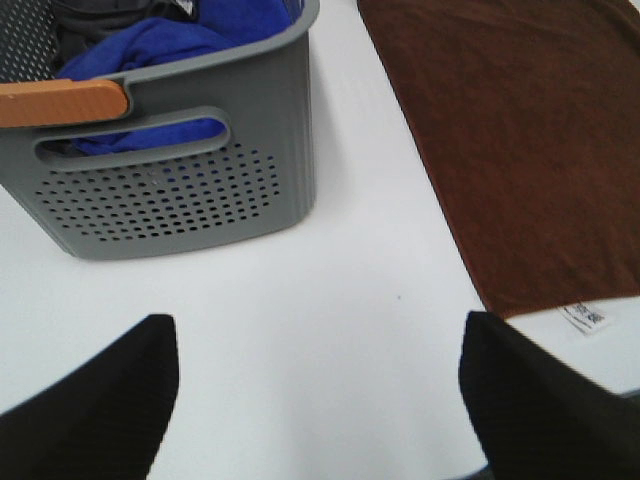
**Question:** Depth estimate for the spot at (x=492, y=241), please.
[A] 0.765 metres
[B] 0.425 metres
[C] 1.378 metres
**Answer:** [B]

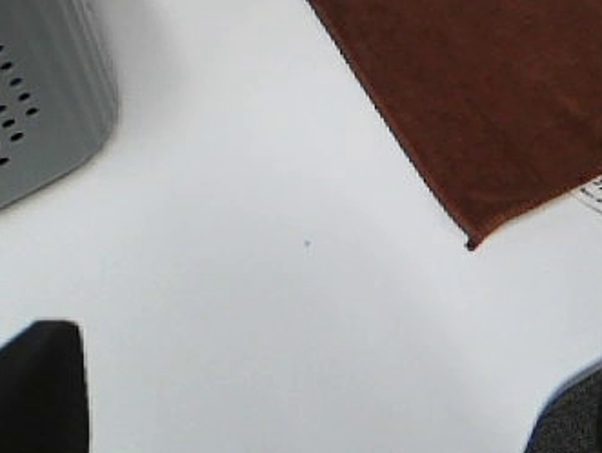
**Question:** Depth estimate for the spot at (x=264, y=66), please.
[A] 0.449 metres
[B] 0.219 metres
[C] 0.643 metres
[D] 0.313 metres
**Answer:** [A]

